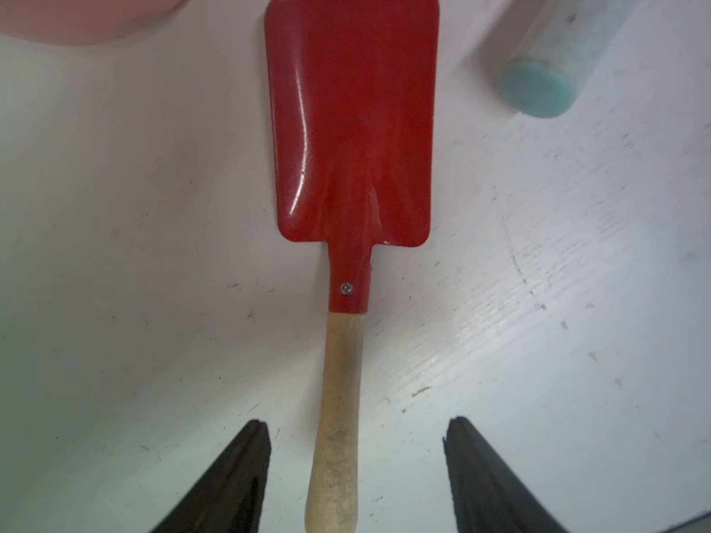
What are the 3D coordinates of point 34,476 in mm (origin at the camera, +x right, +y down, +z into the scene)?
(-214, 131, 203)

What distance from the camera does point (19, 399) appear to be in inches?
7.56

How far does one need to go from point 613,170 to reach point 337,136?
11.2 centimetres

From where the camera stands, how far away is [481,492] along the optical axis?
7.1 centimetres

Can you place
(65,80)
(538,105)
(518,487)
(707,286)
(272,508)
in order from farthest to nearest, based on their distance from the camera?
1. (272,508)
2. (65,80)
3. (707,286)
4. (538,105)
5. (518,487)

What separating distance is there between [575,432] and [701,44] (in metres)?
0.154

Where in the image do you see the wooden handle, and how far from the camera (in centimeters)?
(339, 392), 12.5 centimeters

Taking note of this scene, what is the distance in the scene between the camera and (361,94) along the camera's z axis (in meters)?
0.120

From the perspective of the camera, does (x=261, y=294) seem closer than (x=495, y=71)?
No

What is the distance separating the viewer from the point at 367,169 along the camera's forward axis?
0.418ft

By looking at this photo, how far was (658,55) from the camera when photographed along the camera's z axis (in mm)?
108

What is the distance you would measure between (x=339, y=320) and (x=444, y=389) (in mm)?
64

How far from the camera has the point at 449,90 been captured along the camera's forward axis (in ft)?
0.399

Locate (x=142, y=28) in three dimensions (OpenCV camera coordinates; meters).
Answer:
(-0.097, -0.102, 0.136)

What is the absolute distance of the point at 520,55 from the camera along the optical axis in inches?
3.69

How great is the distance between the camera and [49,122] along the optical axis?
153 mm

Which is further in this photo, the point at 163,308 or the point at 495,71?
the point at 163,308

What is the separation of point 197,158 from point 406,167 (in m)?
0.100
